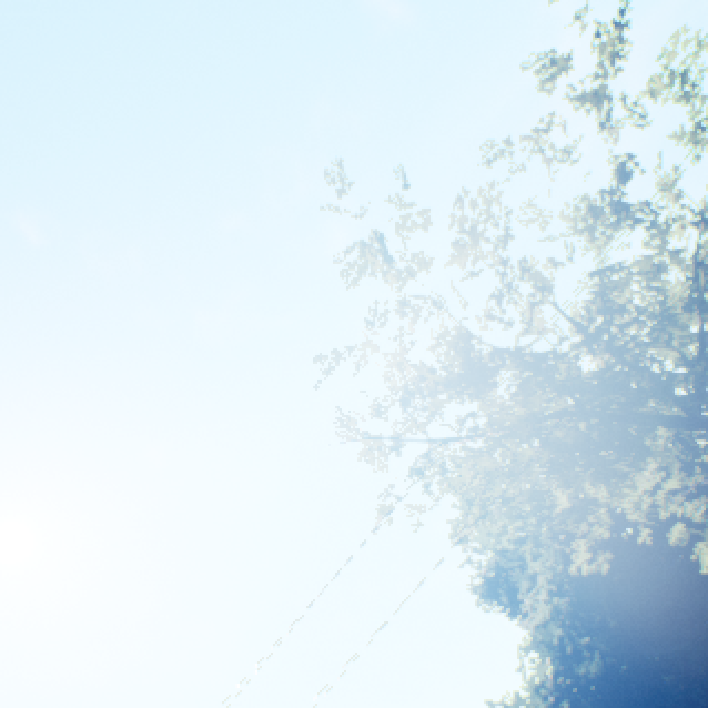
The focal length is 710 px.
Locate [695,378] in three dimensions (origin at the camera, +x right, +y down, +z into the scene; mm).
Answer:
(7617, 719, 16705)

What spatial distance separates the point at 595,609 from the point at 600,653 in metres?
2.95

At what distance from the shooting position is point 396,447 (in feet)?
68.5

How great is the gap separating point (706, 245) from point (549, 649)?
2231 centimetres

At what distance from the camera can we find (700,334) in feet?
57.2

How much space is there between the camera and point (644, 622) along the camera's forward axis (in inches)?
1452

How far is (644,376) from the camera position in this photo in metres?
17.9

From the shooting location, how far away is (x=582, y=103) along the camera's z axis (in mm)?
17362

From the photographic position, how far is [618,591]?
36.7 metres

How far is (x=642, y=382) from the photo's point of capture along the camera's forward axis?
56.2ft

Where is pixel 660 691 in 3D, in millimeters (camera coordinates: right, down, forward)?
(14998, 16825, 34382)

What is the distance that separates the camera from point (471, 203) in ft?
58.2

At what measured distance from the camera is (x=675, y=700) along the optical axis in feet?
111

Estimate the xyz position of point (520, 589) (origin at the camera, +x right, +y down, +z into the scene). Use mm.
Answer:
(9742, 14175, 41381)
